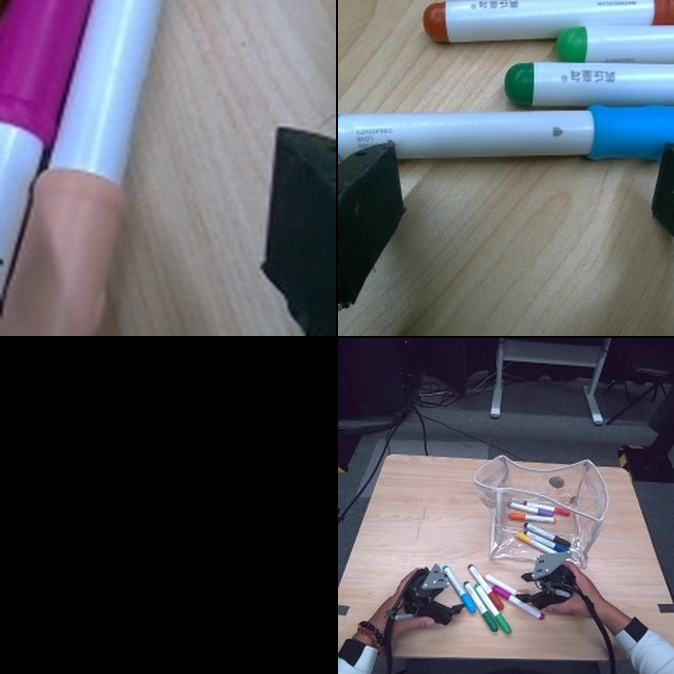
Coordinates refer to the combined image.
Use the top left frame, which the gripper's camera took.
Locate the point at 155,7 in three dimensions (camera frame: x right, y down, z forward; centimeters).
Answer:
(-0.3, -3.3, 13.7)

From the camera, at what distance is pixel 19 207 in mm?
117

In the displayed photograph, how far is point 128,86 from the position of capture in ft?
0.416

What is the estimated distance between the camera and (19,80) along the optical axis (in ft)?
0.402

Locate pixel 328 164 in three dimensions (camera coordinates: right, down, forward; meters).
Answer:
(0.020, -0.001, 0.087)

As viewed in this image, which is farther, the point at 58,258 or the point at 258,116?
the point at 258,116

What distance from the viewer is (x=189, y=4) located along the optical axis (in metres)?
0.153

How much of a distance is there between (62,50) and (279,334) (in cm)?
6.8

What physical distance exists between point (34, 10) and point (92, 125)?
28 mm

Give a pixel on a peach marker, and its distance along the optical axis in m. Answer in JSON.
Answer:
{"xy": [98, 146], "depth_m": 0.120}

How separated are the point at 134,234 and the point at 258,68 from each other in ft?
0.156

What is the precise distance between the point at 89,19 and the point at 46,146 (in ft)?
0.097

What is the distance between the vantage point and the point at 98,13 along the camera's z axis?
0.437ft

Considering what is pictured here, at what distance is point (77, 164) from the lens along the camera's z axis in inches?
4.65

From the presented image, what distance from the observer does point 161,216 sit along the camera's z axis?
5.26 inches

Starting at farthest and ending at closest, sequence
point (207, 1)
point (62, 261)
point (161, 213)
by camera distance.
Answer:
1. point (207, 1)
2. point (161, 213)
3. point (62, 261)

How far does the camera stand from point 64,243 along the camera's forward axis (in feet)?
0.369

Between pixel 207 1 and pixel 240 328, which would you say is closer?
pixel 240 328
